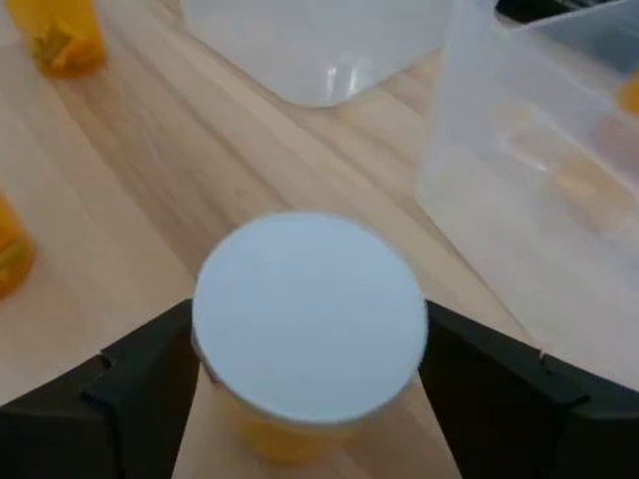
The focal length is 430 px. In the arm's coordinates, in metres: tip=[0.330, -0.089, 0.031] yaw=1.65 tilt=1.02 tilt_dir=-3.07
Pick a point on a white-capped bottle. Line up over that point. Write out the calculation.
White-capped bottle: at (308, 338)
Spot straight below the gripper: (313, 315)
Gap right in the picture: about -0.004 m
Gap up in the picture: about -0.017 m
Picture right, in the arm's axes = (cos(yaw), sin(yaw)) = (cos(1.65), sin(1.65)) = (-0.079, 0.997)
Picture up, in the arm's axes = (-sin(yaw), cos(yaw)) = (-0.997, -0.079)
Move = gap right * picture right + gap up * picture up = -0.004 * (-0.079, 0.997) + (-0.017) * (-0.997, -0.079) = (0.017, -0.003) m
Goal = tip + move = (0.330, -0.089) + (0.017, -0.003) = (0.347, -0.092) m
Distance to move = sqrt(0.017^2 + (-0.003)^2) = 0.017 m
Already lined up (within 0.02 m)? 0.017 < 0.02, so yes
